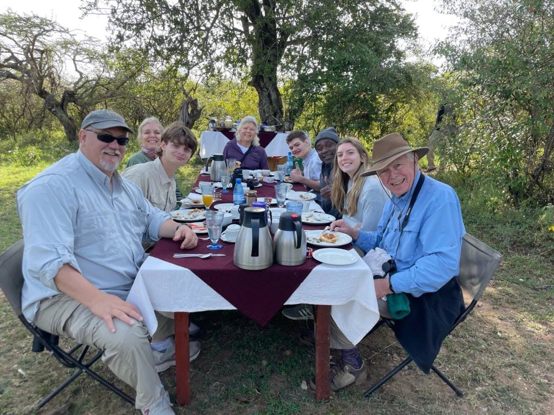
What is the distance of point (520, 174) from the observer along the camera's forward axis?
5.05 m

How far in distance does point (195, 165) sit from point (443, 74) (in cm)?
640

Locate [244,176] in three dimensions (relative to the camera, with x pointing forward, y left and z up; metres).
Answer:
(4.26, 0.39, 0.38)

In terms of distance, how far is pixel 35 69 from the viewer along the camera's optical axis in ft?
35.7

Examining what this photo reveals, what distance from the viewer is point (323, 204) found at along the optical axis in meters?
3.66

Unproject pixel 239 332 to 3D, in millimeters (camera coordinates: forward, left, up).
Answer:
(2680, 290, -965)

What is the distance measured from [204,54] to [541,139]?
6618 mm

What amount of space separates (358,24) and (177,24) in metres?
3.95

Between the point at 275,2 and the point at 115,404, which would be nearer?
the point at 115,404

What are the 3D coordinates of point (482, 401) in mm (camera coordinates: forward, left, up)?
(2084, -1231, -1165)

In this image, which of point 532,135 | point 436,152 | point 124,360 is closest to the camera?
point 124,360

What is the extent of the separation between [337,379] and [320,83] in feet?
23.2

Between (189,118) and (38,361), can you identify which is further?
(189,118)

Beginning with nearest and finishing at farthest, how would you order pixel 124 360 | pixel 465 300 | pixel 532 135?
pixel 124 360 → pixel 465 300 → pixel 532 135

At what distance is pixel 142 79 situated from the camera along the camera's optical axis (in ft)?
35.9

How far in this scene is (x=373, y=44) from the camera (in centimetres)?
770

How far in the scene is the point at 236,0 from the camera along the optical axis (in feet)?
22.5

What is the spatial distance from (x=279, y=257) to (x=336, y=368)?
928 mm

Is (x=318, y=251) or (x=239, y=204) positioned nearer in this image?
(x=318, y=251)

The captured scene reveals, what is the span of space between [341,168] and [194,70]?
21.7 ft

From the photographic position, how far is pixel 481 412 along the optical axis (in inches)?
79.1

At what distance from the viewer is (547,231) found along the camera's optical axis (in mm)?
4359

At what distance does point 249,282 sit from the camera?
5.56ft
